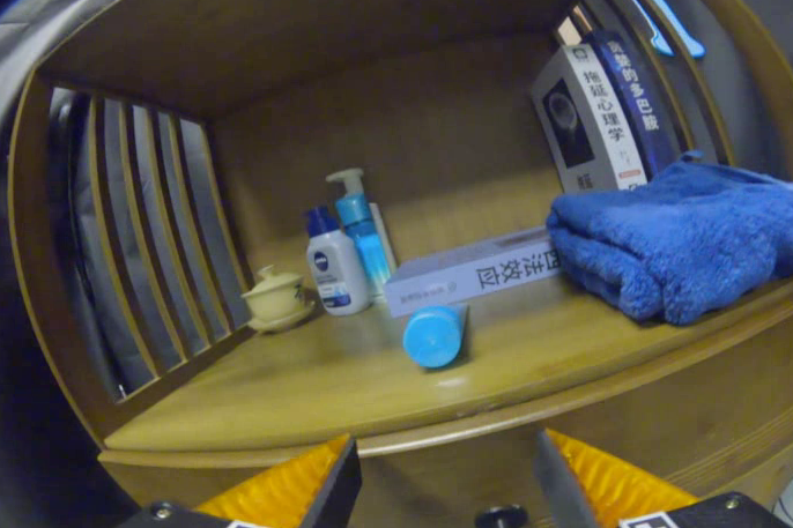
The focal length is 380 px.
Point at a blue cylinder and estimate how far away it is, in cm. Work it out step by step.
Location: (436, 335)
Edges: (402, 337), (464, 337)
Apparent size = 464 - 402 = 62 px
True size ≈ 3.1 cm
Distance from the camera = focal length · true size / apparent size = 380 · 3.1 / 62 = 19.0 cm
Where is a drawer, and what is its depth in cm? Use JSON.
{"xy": [623, 444], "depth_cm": 14.8}
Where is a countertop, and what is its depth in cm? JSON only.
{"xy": [346, 376], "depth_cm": 22.0}
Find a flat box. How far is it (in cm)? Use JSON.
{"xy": [471, 269], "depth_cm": 32.5}
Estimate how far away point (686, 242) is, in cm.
14.5
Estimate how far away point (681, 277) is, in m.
0.142
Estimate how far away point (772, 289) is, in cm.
14.9
